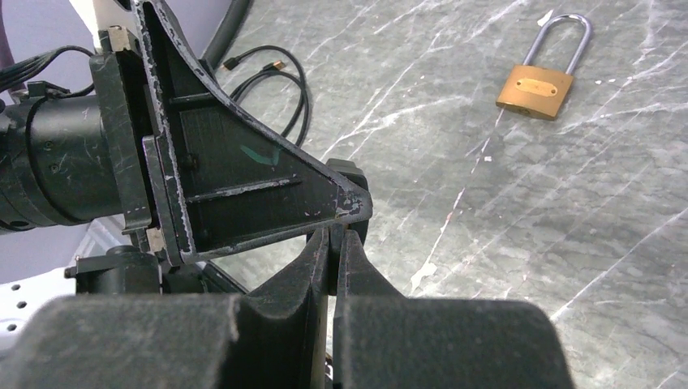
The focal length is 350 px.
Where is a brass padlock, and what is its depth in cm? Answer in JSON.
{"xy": [536, 88], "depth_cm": 33.8}
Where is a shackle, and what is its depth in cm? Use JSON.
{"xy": [540, 36], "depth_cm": 35.7}
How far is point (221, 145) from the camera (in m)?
0.145
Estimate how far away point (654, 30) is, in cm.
32.4
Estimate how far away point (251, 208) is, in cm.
15.0
